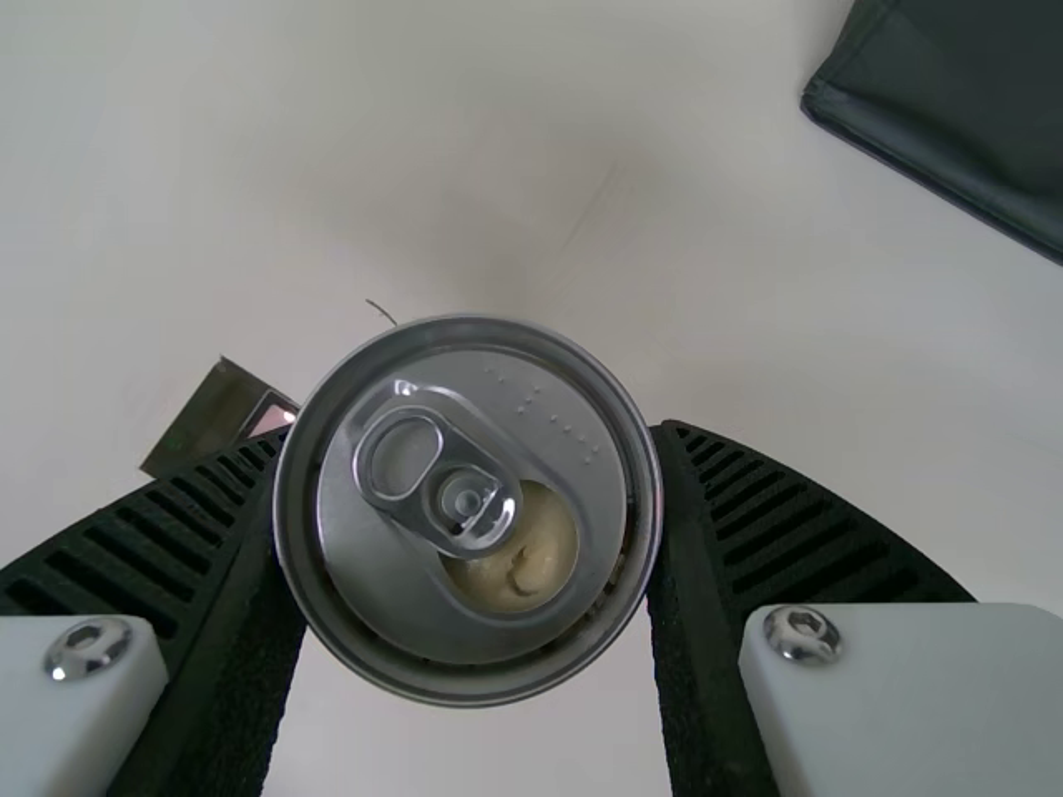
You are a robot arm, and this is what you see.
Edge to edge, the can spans 54 millimetres.
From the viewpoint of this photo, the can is 91 millimetres away.
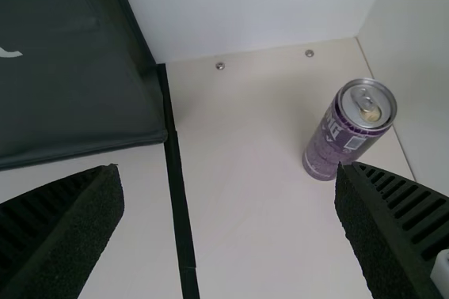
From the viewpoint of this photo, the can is 271 millimetres away.
